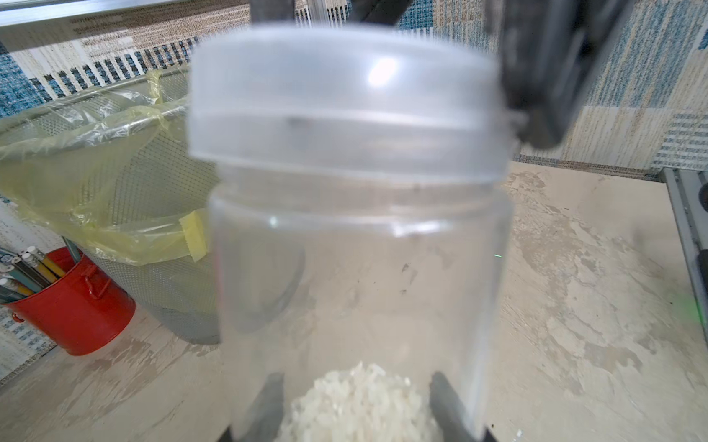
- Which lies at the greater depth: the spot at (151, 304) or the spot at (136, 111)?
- the spot at (151, 304)
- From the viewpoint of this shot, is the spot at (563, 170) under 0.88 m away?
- yes
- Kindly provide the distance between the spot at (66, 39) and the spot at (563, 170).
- 0.805 m
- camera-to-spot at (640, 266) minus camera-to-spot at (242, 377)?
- 0.230 m
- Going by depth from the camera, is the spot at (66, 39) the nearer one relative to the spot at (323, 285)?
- no
